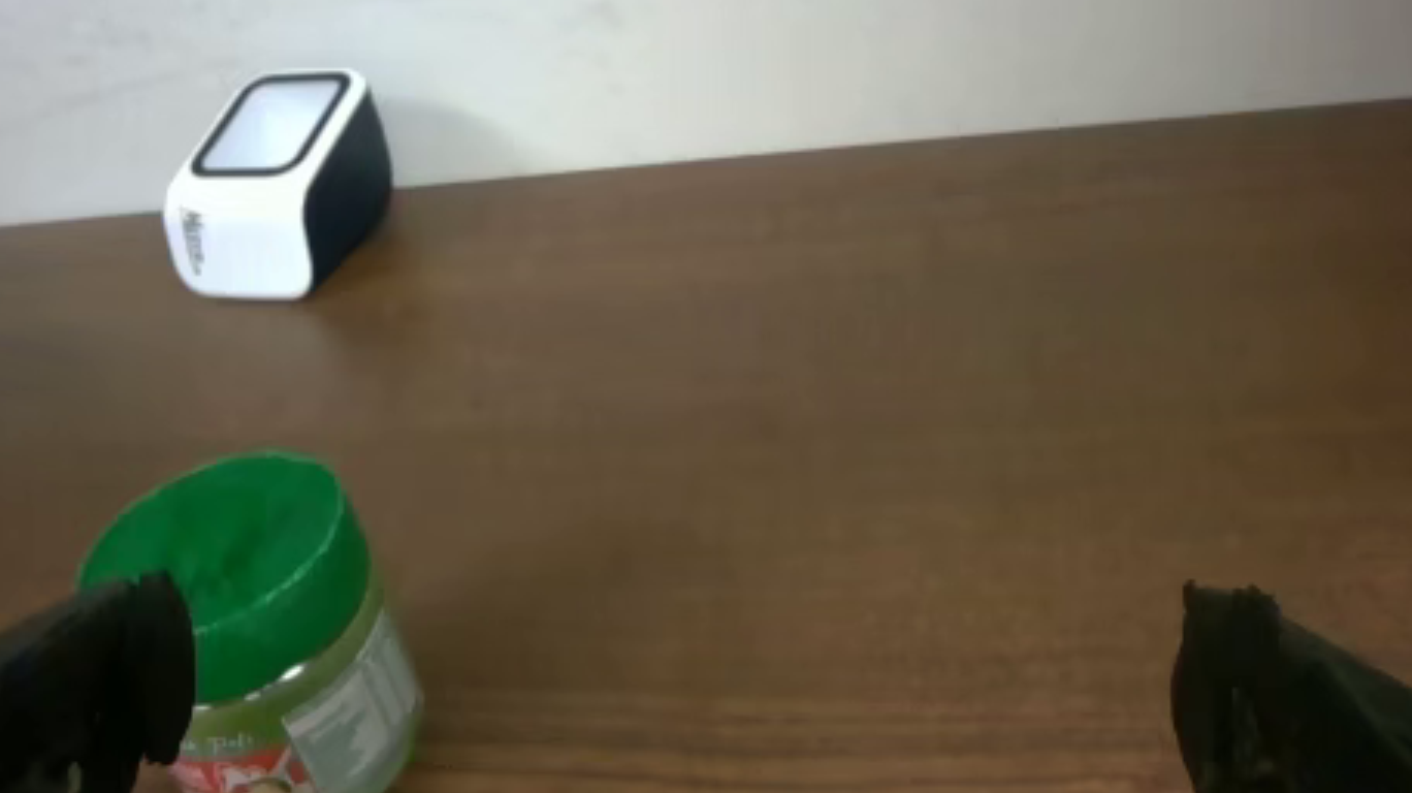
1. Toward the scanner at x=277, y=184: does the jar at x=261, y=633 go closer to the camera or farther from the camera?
Farther.
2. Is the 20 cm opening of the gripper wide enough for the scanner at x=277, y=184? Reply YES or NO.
YES.
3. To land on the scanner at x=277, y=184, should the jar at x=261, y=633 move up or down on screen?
Up.
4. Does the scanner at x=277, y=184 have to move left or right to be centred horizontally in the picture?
Right.
